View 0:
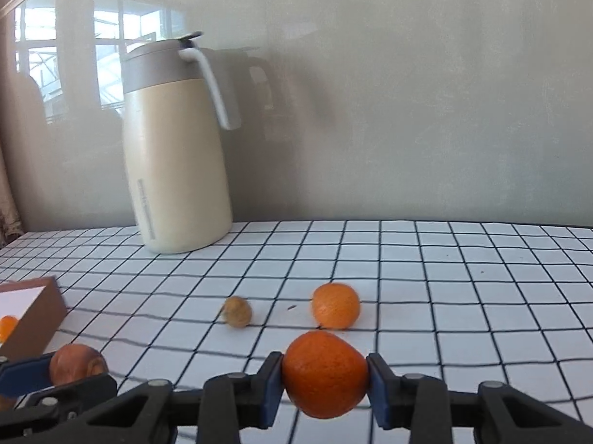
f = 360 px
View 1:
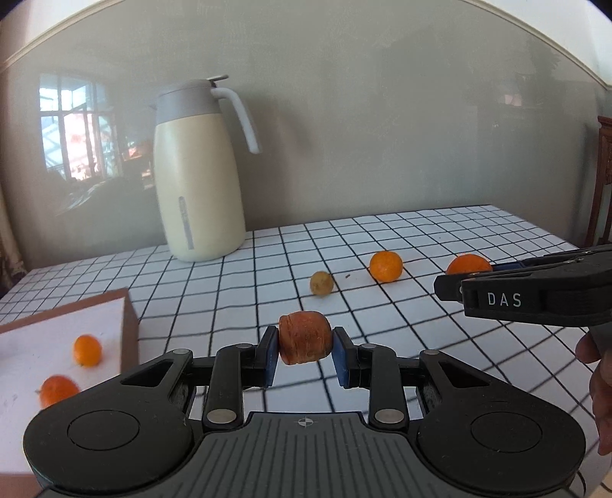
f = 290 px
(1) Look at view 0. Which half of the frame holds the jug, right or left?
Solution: left
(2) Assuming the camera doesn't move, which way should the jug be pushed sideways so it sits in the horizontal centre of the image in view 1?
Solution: right
